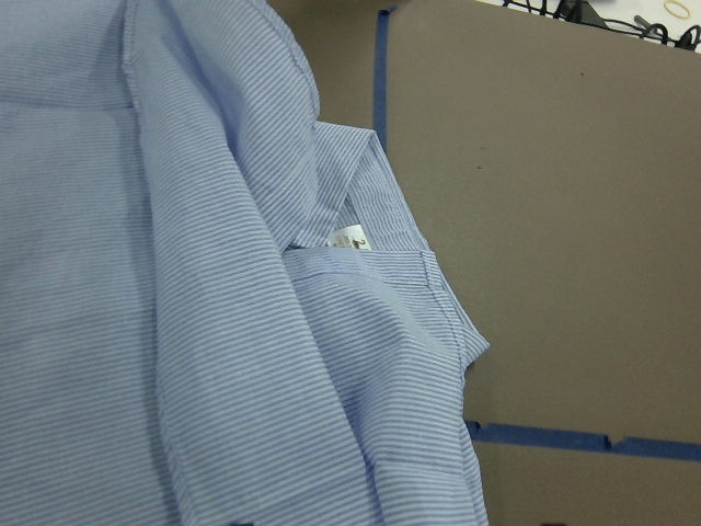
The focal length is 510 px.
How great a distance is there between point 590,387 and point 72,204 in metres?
0.31

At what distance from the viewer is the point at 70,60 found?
33.6 cm

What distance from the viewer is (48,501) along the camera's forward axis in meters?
0.20

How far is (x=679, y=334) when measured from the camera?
1.051ft

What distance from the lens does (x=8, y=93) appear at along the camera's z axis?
31.3cm

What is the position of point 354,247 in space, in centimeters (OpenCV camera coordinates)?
(0.1, -0.9, 30.2)

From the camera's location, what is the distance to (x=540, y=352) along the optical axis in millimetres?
293

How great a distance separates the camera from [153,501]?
209mm

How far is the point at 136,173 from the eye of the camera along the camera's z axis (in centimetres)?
30.1

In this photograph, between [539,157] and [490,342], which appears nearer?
[490,342]

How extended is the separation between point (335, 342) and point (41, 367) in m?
0.14

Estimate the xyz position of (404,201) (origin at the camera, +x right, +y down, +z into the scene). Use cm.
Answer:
(3.5, -3.9, 33.1)

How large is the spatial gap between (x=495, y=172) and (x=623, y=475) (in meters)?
0.21

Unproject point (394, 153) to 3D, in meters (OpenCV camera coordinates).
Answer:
(0.030, -0.075, 0.354)

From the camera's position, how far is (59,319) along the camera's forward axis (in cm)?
24.6

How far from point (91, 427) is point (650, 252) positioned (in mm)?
356

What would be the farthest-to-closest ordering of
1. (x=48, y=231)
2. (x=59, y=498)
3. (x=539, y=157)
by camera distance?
(x=539, y=157)
(x=48, y=231)
(x=59, y=498)

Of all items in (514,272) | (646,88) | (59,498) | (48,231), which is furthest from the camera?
(646,88)

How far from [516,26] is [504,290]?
288 mm

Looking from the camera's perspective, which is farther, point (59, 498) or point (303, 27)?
point (303, 27)

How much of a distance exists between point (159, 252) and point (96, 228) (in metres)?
0.05

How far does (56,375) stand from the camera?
0.23 metres

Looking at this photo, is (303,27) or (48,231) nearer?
(48,231)
